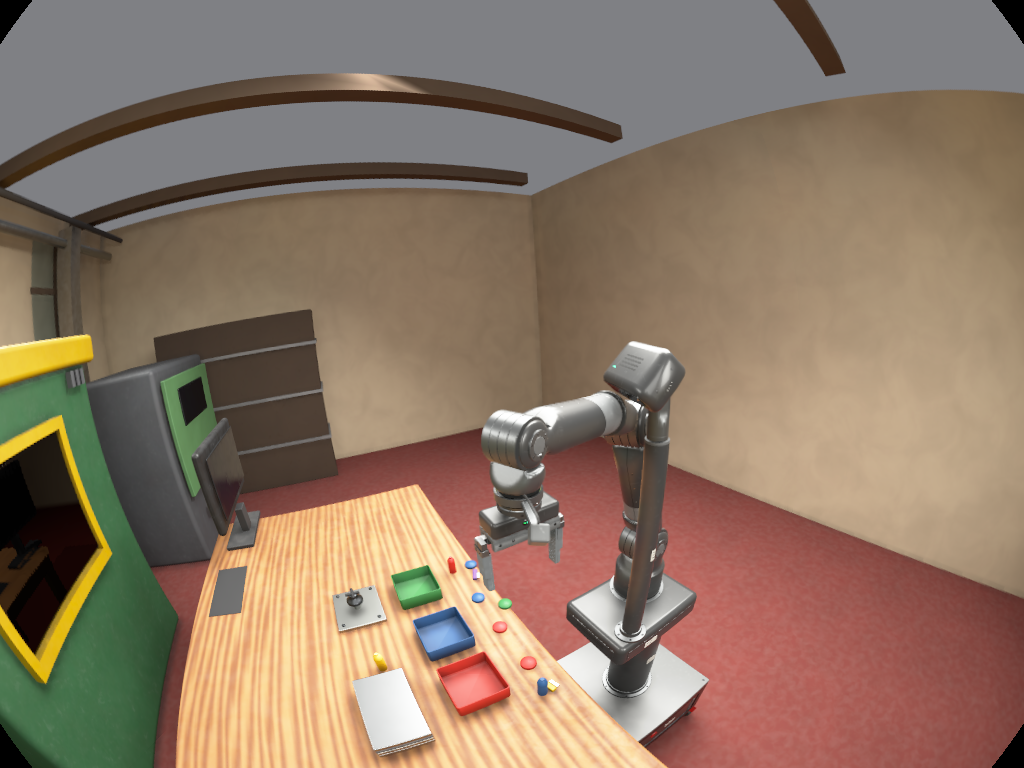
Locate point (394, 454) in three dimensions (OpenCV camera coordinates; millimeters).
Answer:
(-1406, 844, 4229)

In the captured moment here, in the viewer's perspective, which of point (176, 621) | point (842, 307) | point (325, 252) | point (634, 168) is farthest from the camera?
point (325, 252)

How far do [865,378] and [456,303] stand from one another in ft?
14.21

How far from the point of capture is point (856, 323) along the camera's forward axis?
67.76 inches

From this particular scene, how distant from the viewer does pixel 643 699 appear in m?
0.96

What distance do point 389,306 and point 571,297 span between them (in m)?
2.21

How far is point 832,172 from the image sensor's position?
5.171 ft

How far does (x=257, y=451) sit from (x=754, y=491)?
4.77 metres

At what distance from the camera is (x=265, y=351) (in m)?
3.10

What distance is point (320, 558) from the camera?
122.2 centimetres

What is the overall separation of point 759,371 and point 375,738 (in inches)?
124.21

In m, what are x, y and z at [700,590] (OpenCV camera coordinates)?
(1.137, 1.246, 1.793)

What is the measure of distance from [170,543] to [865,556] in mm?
5172

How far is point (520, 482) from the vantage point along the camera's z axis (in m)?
0.46

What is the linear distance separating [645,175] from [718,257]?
1157 millimetres

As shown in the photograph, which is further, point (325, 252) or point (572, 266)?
point (572, 266)

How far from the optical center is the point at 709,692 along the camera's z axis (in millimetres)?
1107

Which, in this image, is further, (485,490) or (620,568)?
(485,490)

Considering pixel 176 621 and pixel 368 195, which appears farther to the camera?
pixel 368 195

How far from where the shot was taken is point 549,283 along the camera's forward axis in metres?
4.82

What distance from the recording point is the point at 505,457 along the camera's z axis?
0.45 meters

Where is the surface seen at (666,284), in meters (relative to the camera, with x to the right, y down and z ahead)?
(1.453, -0.936, 3.193)

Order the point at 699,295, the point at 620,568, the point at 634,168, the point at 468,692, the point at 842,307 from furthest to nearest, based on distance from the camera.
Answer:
the point at 634,168 > the point at 699,295 > the point at 842,307 > the point at 620,568 > the point at 468,692
